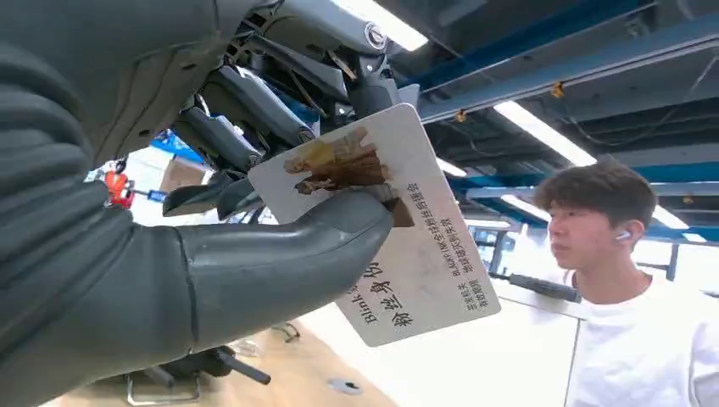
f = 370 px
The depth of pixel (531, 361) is 0.405 m.
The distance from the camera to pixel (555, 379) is 0.411 m.
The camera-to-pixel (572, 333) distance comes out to 0.417 m.
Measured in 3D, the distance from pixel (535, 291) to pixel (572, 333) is 0.075 m.
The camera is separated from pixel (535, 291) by 0.401 m.
